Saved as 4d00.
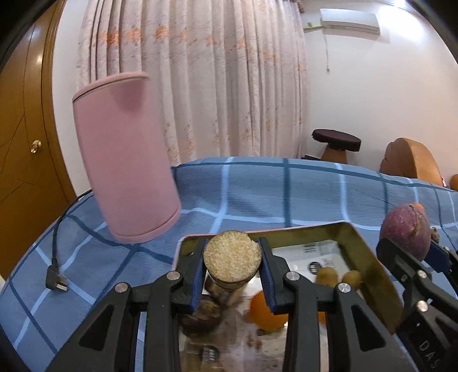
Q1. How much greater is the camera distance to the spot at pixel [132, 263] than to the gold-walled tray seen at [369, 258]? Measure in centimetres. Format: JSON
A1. {"value_cm": 6.0}

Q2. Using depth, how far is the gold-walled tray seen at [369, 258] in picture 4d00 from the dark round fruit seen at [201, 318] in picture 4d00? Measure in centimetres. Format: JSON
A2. {"value_cm": 17.6}

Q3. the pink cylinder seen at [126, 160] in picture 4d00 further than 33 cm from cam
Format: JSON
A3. {"value": false}

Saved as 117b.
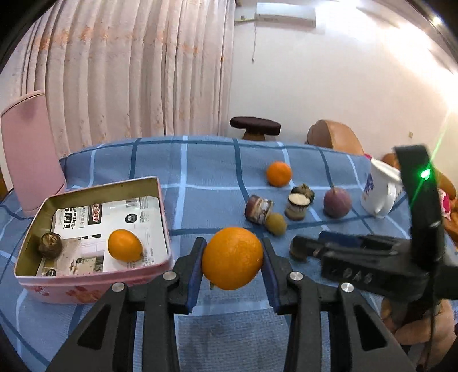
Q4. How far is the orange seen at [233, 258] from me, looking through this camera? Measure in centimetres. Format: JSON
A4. {"value_cm": 9.2}

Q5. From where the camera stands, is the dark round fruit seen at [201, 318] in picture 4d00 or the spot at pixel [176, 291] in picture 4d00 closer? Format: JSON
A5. {"value": "spot at pixel [176, 291] in picture 4d00"}

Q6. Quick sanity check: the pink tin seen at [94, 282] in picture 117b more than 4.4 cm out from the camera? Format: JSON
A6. {"value": true}

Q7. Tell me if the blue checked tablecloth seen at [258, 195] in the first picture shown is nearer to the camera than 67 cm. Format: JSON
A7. {"value": true}

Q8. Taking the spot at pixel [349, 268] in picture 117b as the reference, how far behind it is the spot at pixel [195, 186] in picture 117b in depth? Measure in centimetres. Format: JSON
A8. {"value_cm": 21.1}

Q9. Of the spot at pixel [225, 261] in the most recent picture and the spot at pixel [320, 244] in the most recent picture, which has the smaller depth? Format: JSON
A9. {"value": "spot at pixel [225, 261] in the most recent picture"}

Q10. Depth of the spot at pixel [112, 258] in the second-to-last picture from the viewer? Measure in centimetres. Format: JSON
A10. {"value_cm": 19.7}

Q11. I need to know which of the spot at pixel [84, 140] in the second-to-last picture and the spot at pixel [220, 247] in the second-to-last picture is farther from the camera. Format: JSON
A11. {"value": "spot at pixel [84, 140] in the second-to-last picture"}

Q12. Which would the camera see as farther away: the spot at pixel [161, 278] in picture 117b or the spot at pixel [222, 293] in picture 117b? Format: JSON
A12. {"value": "spot at pixel [222, 293] in picture 117b"}

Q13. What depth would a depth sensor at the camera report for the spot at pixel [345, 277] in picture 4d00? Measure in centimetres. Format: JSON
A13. {"value_cm": 14.1}

